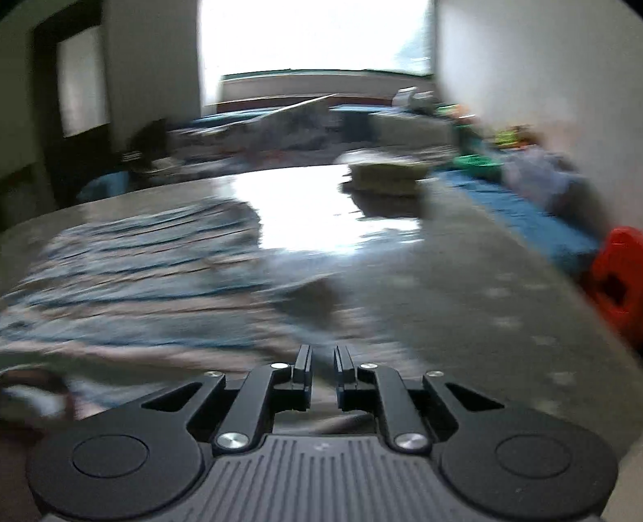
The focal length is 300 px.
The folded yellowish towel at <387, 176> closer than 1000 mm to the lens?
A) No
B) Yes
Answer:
B
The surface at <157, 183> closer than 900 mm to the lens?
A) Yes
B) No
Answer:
B
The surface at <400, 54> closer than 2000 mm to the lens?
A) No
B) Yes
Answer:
A
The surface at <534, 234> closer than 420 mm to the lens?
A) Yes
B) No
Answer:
B
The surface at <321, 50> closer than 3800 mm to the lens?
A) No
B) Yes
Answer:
B
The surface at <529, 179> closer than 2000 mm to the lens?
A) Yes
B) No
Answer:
A
